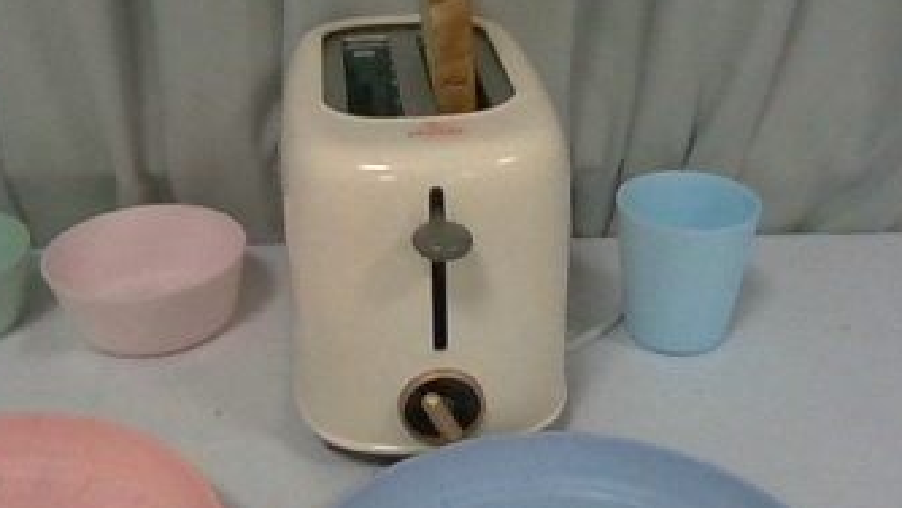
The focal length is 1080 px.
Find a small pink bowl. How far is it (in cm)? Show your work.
Pixel: (141, 309)
Endpoints: (44, 279), (239, 279)
Size in pixels = 239 - 44 = 195 px
True size: about 11.1 cm
Distance from the camera = focal length * true size / size in pixels = 1080 * 11.1 / 195 = 61.5 cm
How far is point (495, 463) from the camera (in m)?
0.491
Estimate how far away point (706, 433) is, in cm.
54.6
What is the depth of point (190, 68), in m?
0.644
